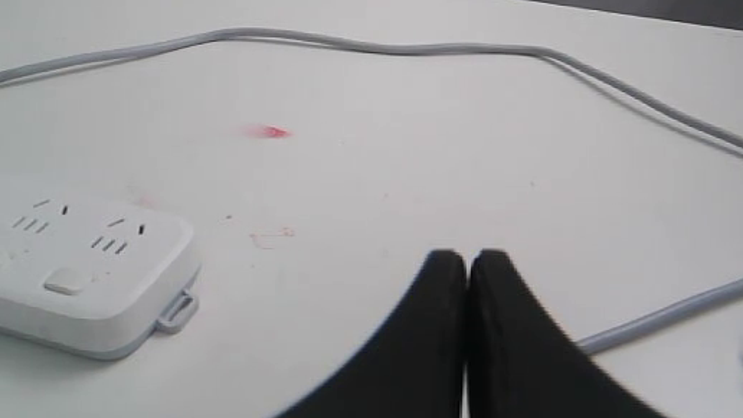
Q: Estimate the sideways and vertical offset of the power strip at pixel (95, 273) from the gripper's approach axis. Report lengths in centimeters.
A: left by 15.9 cm, down by 9.2 cm
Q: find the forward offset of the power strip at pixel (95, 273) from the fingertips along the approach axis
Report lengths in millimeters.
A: 178 mm
